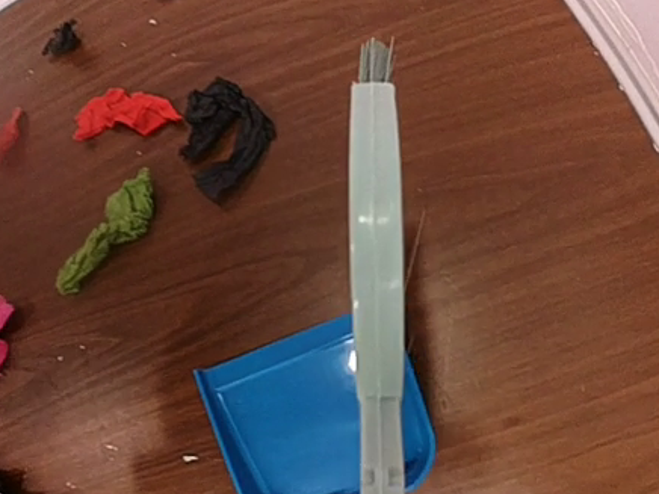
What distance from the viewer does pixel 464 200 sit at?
12.46 inches

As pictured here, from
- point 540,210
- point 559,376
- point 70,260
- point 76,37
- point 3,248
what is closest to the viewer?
point 559,376

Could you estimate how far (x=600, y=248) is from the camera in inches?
11.51

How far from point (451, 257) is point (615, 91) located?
18.1 cm

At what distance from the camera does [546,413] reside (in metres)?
0.27

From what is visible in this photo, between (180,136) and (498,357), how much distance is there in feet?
0.88

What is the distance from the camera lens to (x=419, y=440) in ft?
0.87

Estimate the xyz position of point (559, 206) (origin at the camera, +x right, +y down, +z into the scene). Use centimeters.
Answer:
(14.6, -2.7, 30.5)

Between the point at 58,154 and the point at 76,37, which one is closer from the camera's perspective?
the point at 58,154

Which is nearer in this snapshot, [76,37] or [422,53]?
[422,53]

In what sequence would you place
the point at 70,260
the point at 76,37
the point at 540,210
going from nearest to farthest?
the point at 540,210 < the point at 70,260 < the point at 76,37

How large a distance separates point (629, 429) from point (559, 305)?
89mm

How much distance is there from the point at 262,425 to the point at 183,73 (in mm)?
273

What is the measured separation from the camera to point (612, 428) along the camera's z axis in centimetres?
25.9

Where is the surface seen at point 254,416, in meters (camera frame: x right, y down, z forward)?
(-0.046, 0.101, 0.296)

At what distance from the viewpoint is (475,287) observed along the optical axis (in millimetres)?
299

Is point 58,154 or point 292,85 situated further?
point 58,154

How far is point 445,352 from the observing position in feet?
0.95

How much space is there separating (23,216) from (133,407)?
19.1cm

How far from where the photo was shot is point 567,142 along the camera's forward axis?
0.32 meters

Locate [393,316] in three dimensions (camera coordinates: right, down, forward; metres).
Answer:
(0.012, 0.013, 0.096)

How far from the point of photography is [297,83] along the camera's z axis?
1.193 feet

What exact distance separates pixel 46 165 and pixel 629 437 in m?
0.47
